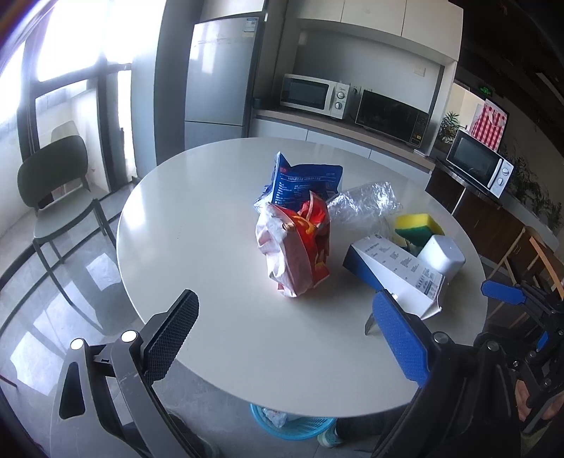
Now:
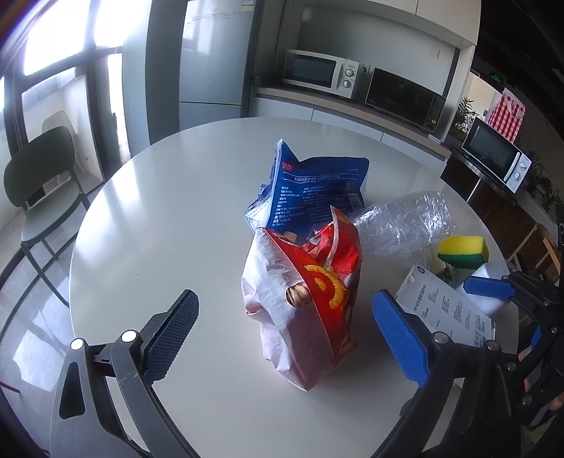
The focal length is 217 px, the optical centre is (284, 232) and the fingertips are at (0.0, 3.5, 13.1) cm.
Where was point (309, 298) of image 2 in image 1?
[294, 228]
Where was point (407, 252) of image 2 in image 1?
[368, 225]
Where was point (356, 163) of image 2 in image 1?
[332, 169]
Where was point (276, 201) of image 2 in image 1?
[275, 193]
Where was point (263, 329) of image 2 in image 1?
[264, 257]
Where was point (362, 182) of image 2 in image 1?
[338, 183]
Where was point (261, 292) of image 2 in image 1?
[268, 225]
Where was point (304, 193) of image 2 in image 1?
[295, 189]
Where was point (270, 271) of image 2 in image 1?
[273, 217]
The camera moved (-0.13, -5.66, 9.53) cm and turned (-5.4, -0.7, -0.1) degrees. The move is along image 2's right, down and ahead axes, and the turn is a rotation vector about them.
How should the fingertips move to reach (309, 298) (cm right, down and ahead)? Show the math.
Same point in image 1: (294, 228)
Lens distortion: small
Without the rotation = (294, 228) rotated by (5.4, 0.7, 0.1) degrees = (297, 207)
Parallax in y = 207 − 298 = -91 px
Pixels from centre = 207 − 232 = -25 px
Depth = (focal length × move down − pixels from centre × move ahead) ÷ parallax = (217 × (-5.66) − (-25) × 9.53) ÷ (-91) = (-1228.22 − (-238.25)) ÷ (-91) = -989.97 ÷ (-91) = 10.9 cm
Right of the camera ≈ 1.3 cm
Down from the camera ≈ 3.5 cm
Offset = (right, down, depth) − fingertips = (1.3, 3.5, 10.9) − (0.0, 3.5, 13.1) = (1.3, 0.0, -2.2) cm
Between the fingers? yes
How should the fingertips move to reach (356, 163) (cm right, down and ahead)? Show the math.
Same point in image 1: (332, 169)
Lens distortion: too large to triangulate
Estimated depth ≈ 25.2 cm
Right of the camera ≈ 9.0 cm
Down from the camera ≈ -8.6 cm
Offset = (right, down, depth) − fingertips = (9.0, -8.6, 25.2) − (0.0, 3.5, 13.1) = (9.0, -12.1, 12.1) cm
Between the fingers? no
